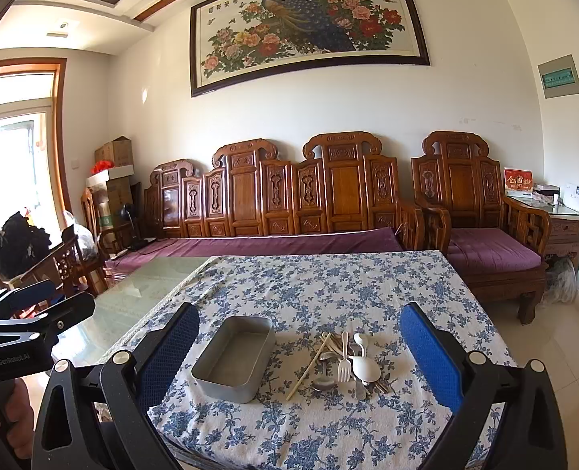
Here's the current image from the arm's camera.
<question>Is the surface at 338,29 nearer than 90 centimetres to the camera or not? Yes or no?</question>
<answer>no</answer>
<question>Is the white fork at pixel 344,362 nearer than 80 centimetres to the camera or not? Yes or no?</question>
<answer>yes</answer>
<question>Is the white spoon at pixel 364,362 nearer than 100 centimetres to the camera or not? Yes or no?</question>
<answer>yes</answer>
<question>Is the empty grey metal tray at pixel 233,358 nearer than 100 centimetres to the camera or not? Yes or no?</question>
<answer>yes</answer>
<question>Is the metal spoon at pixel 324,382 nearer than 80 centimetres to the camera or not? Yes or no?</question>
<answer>yes</answer>
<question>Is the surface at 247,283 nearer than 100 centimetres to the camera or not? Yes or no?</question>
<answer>yes</answer>
